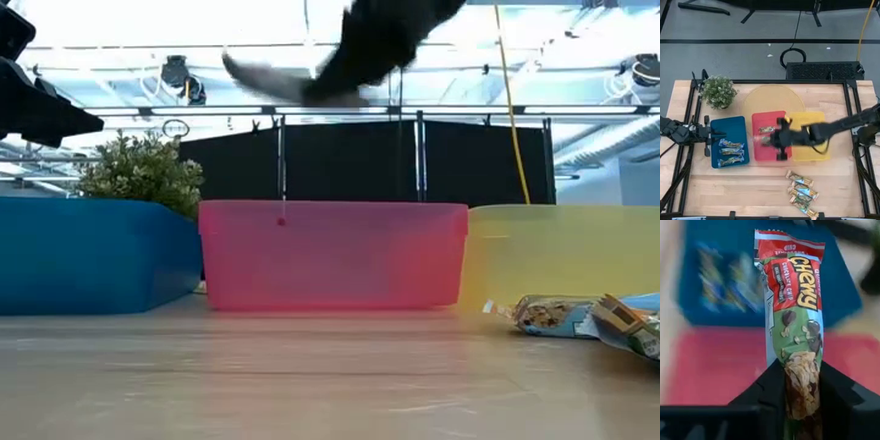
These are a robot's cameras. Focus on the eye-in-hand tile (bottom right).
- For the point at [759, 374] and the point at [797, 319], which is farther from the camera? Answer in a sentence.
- The point at [759, 374] is deeper.
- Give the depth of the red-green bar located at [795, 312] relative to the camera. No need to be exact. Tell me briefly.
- Looks like 9 cm.
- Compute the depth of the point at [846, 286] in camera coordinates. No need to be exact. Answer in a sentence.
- It's roughly 32 cm from the lens.
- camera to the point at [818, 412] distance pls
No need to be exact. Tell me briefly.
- Looks like 8 cm.
